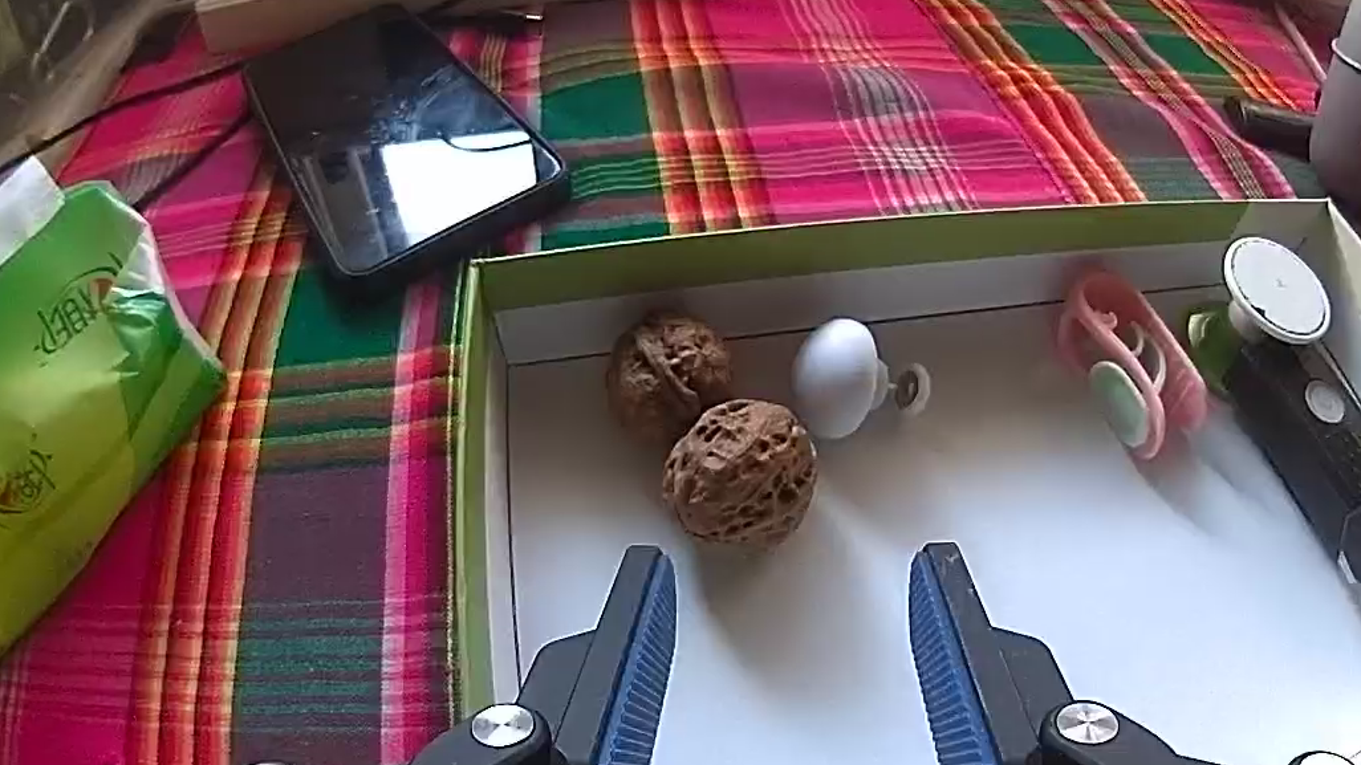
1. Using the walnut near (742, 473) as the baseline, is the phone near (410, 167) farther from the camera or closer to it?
Farther.
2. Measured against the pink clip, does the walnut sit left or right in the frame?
Left.
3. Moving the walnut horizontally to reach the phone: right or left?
Left.
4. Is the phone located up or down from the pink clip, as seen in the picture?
Up.
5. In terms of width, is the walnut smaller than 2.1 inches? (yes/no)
Yes.
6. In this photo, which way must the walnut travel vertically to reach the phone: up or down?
Up.
